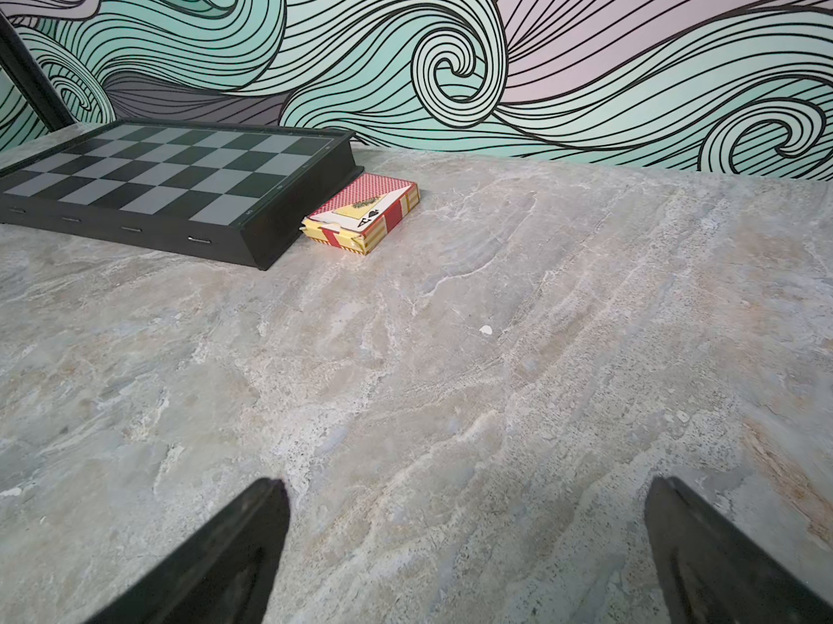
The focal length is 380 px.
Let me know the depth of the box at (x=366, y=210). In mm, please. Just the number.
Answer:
337
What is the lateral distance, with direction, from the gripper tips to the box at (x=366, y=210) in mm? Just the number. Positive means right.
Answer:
-84
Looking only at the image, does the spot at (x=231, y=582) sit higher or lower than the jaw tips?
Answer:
lower
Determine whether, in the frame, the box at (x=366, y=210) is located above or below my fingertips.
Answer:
above
